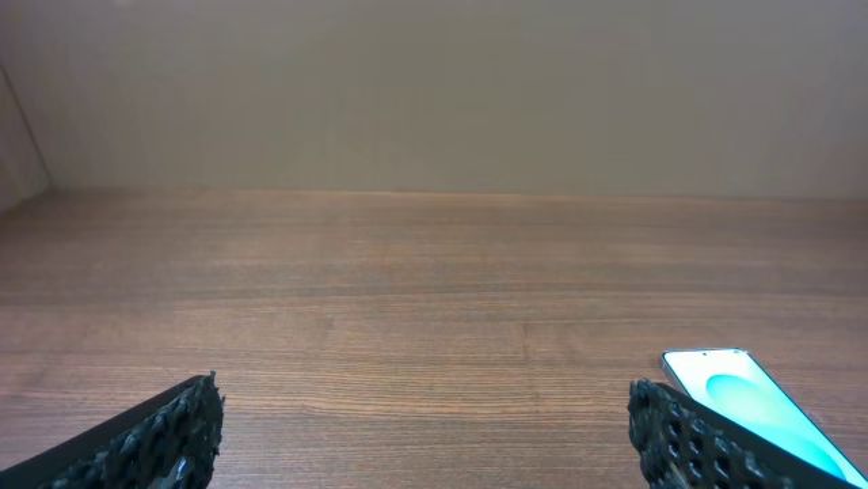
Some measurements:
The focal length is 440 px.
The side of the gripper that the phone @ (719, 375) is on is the right.
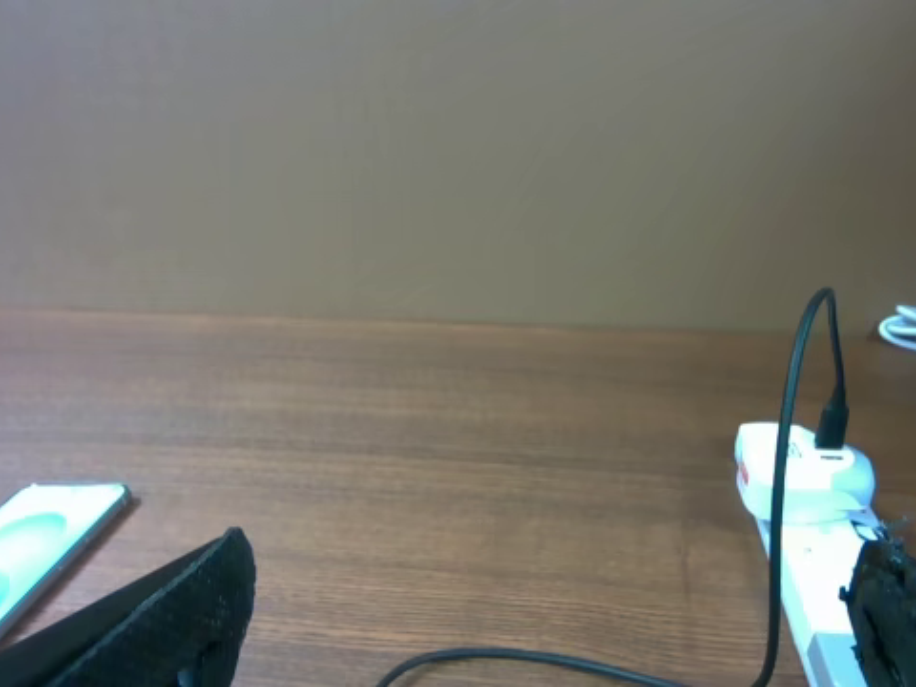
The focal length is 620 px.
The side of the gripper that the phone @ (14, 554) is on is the left.
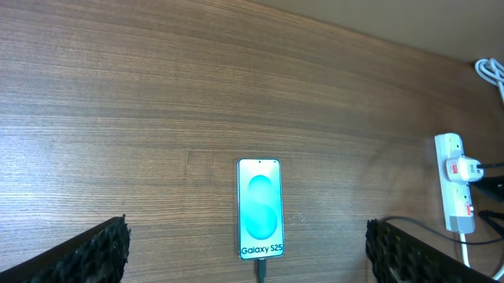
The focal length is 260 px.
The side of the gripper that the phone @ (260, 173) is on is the right.
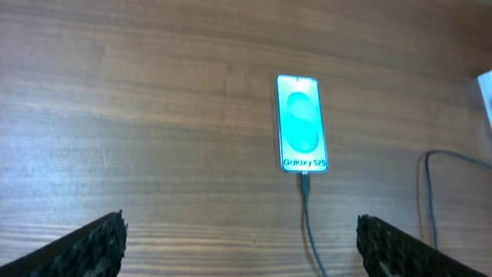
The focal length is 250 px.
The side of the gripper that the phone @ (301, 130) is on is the right.
